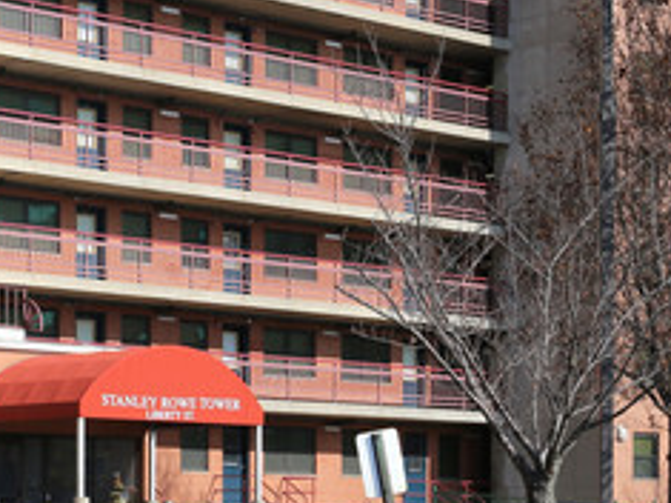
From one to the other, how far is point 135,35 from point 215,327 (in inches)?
340

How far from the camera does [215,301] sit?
50.7 m

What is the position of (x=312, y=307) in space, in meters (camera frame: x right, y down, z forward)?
(-0.66, 1.58, 53.23)

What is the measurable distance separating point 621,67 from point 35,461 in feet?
72.1

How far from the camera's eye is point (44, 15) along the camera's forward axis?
48.3 m

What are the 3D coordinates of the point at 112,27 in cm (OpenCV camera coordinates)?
(-596, -601, 4946)

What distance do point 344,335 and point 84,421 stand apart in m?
15.6

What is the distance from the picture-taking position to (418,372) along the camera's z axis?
5631 centimetres

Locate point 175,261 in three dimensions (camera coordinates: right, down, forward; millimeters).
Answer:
(-4353, 275, 50527)

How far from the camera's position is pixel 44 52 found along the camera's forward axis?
4683 cm

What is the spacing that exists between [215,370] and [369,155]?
15075 mm

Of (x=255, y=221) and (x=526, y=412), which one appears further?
(x=255, y=221)

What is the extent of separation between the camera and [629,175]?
2647cm

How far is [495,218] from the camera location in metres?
36.3

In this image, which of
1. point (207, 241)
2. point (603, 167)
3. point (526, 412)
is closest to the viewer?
point (603, 167)

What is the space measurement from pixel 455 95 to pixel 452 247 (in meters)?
5.33

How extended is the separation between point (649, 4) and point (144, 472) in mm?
20967

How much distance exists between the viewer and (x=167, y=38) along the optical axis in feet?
168

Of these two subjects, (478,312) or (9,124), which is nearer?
(9,124)

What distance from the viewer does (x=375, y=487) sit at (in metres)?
15.3

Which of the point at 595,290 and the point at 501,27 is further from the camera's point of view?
the point at 501,27

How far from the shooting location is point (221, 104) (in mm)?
52507

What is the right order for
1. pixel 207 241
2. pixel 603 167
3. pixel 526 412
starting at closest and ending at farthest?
pixel 603 167 → pixel 526 412 → pixel 207 241
